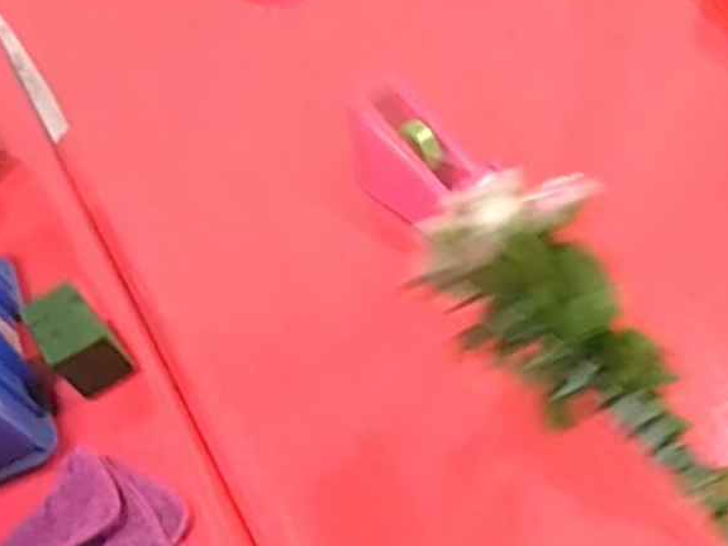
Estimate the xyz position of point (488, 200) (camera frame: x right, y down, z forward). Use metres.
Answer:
(0.078, -0.044, 0.496)

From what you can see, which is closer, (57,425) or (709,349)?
(709,349)

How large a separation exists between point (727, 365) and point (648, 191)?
21.2 cm

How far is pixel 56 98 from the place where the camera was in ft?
3.448

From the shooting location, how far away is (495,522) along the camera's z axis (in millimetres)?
664

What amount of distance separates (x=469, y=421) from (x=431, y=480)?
2.59 inches

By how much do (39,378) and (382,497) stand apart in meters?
0.347

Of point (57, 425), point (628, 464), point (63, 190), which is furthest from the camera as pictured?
point (63, 190)

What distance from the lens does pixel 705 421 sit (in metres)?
0.662

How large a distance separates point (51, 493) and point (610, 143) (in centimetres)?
64.4

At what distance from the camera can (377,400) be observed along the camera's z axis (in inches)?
28.98

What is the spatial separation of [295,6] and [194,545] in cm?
73.9

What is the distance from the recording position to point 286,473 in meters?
0.713

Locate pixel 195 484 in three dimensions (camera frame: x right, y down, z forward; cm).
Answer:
(-14.4, 18.8, 72.5)

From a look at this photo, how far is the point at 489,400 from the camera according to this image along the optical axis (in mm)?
725

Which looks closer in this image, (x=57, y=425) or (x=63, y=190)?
(x=57, y=425)

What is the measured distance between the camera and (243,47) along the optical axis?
112.5cm

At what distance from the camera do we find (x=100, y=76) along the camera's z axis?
1087 mm

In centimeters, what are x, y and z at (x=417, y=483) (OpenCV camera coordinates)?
(4.7, 18.5, 68.9)

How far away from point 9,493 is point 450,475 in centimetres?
38.9

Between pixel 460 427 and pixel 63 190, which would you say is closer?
pixel 460 427

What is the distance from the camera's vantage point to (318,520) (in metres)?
0.683

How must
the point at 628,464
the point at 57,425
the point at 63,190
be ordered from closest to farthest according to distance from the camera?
the point at 628,464
the point at 57,425
the point at 63,190
